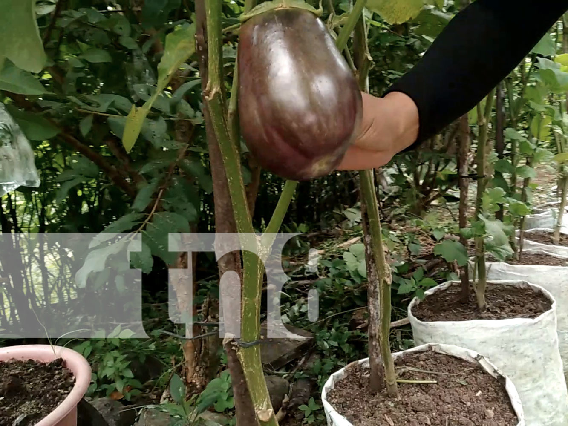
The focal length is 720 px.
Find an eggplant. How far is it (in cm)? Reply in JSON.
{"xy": [295, 94], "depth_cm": 65.8}
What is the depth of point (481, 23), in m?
0.81
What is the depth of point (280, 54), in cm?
66.3
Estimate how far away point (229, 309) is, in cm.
94.4
